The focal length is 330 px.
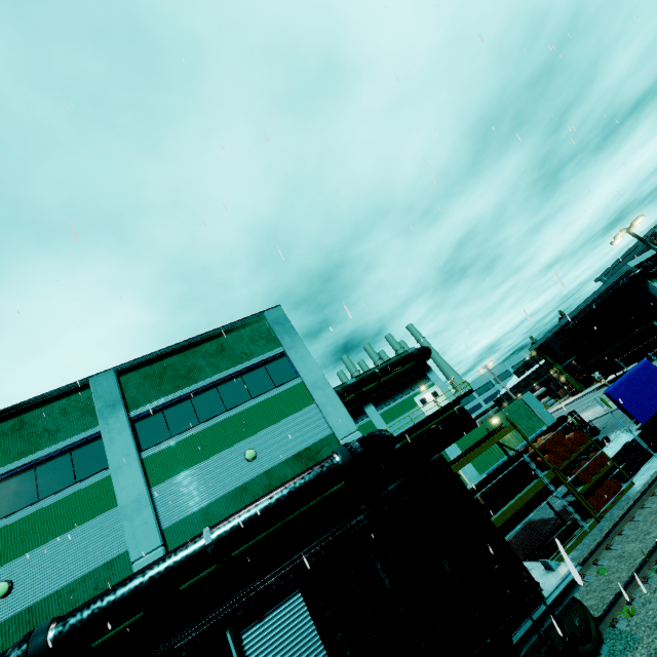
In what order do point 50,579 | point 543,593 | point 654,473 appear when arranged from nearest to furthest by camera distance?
point 543,593 < point 50,579 < point 654,473

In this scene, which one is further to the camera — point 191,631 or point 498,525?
point 498,525

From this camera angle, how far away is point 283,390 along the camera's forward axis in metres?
14.8

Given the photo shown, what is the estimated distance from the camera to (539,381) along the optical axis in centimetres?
7394

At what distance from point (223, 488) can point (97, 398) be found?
6.48m

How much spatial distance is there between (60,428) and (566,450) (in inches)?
823

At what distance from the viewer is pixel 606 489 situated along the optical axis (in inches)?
529

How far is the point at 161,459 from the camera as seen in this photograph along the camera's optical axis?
41.5ft

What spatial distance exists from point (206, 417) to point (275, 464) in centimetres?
357

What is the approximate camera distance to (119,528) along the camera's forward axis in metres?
11.3

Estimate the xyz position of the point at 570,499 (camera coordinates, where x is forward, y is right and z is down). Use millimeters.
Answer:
(16609, 12223, 8642)

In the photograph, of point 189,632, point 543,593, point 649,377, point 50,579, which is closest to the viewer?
point 189,632

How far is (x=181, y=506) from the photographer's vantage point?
466 inches

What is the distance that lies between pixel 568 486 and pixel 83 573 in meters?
17.8

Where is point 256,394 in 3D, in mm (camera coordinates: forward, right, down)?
(14672, -3232, 2957)

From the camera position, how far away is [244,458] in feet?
42.0

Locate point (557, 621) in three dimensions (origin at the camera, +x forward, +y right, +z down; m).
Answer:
(6.96, 4.86, 6.21)

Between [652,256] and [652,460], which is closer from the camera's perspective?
[652,460]

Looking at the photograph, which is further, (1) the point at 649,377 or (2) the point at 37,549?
(1) the point at 649,377

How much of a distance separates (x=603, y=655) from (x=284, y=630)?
841 cm

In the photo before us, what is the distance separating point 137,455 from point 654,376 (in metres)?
24.5

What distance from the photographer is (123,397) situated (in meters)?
13.8

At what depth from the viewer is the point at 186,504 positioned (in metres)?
11.9
